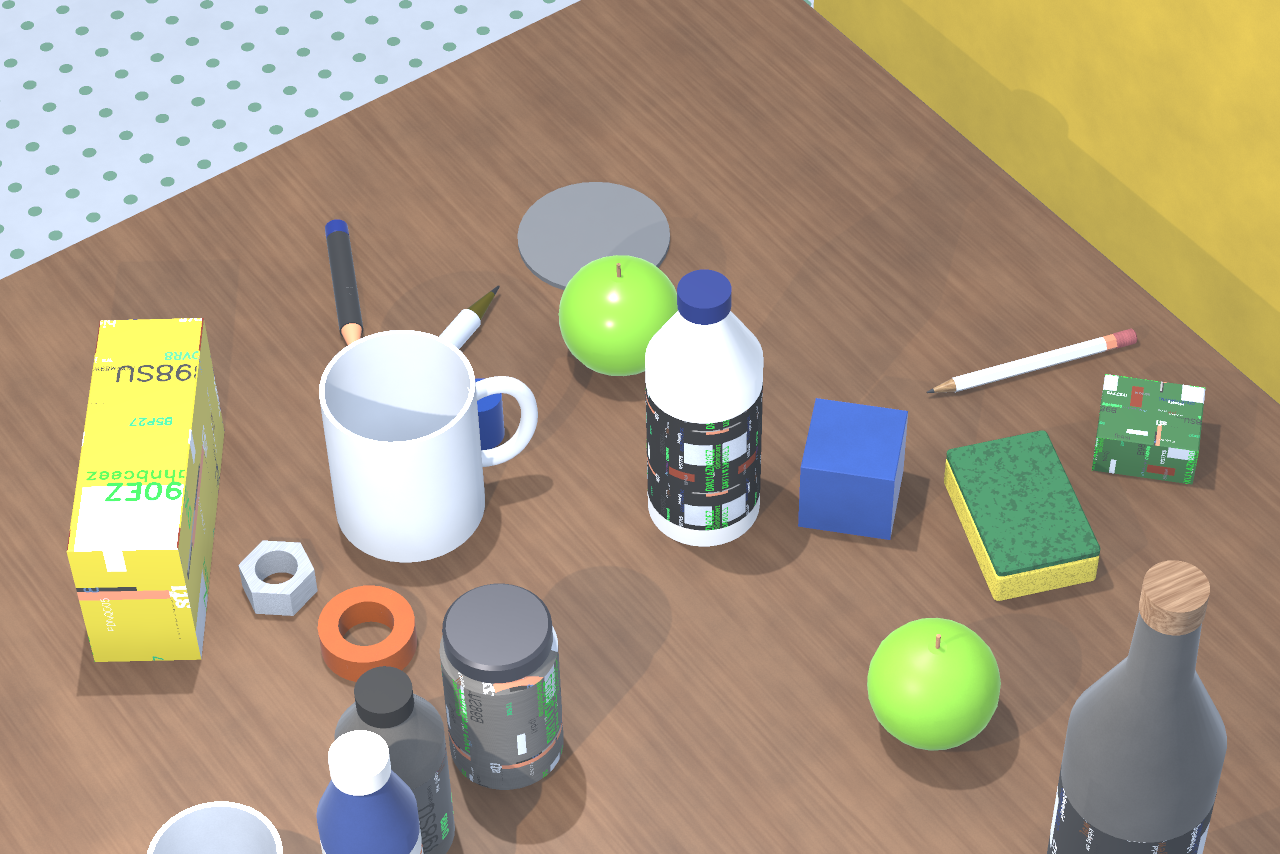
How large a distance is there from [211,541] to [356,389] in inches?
4.89

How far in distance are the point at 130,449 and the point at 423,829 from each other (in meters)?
0.281

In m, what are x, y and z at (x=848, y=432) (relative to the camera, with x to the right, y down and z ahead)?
(0.122, 0.003, 1.718)

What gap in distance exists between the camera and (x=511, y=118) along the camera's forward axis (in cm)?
198.1

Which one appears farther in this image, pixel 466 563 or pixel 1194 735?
pixel 466 563

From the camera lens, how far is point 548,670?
5.114 ft

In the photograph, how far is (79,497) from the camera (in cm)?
163.3

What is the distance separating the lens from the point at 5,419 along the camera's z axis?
5.933 ft

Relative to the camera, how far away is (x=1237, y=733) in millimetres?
1640

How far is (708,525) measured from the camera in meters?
1.719

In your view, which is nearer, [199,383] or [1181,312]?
[199,383]

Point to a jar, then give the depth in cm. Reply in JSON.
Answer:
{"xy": [502, 686], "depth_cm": 154.9}

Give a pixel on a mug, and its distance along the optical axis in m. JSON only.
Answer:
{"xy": [420, 475], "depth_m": 1.673}

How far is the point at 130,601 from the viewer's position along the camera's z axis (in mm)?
1642

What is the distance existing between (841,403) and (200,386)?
1.229ft

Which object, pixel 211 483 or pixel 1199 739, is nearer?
pixel 1199 739

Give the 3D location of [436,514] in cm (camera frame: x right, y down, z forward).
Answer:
(-11.8, 5.1, 170.3)

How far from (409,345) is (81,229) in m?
1.548

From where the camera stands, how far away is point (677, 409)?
164.9 cm
